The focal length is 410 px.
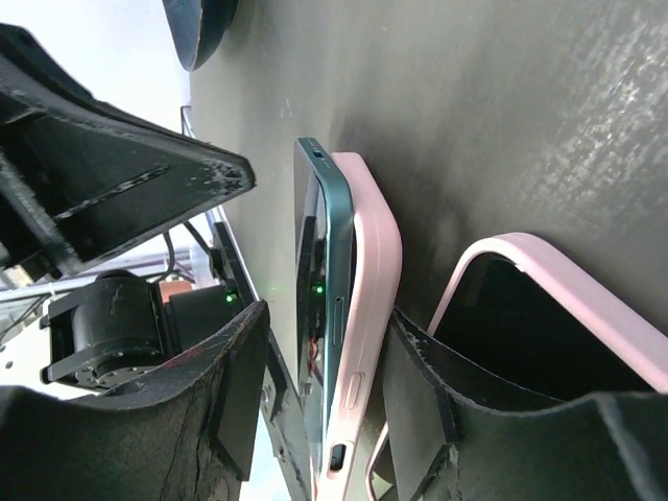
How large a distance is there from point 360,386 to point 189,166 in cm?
11.3

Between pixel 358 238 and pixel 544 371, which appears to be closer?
pixel 544 371

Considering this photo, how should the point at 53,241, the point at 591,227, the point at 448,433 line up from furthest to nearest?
the point at 53,241 > the point at 591,227 > the point at 448,433

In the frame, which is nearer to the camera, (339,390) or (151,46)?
(339,390)

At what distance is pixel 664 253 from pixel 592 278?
0.043 ft

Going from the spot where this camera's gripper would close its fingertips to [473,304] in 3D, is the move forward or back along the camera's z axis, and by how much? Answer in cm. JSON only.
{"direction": "back", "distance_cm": 4.5}

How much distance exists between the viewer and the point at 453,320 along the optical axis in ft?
0.367

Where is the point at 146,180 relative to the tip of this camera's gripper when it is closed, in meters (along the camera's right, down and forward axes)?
(-0.075, -0.051, 0.021)

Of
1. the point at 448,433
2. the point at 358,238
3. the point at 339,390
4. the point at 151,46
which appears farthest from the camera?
the point at 151,46

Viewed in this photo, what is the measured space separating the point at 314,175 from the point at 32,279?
0.119 m

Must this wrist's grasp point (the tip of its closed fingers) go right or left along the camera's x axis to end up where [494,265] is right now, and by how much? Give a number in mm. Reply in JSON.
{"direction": "right", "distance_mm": 41}

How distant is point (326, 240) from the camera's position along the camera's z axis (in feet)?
0.379

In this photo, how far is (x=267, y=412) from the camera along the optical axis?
1.170 feet

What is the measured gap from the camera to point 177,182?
6.80 inches

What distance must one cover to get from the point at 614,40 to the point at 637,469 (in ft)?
0.248

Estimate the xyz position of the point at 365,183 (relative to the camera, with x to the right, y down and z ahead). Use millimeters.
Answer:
(10, -22, 126)

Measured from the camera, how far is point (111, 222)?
0.571ft

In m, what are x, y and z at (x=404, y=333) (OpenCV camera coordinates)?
(0.019, 0.021, 0.109)

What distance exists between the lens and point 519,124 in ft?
0.311

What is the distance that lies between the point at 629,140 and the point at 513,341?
1.88 inches

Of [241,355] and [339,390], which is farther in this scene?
[339,390]

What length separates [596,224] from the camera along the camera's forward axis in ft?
0.271

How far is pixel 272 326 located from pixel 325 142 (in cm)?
18.7

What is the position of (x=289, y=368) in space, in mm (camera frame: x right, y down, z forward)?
(-34, 88, 312)

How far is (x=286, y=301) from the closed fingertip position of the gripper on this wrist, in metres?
0.140

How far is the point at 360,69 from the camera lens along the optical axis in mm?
149

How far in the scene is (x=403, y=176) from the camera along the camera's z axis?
0.454ft
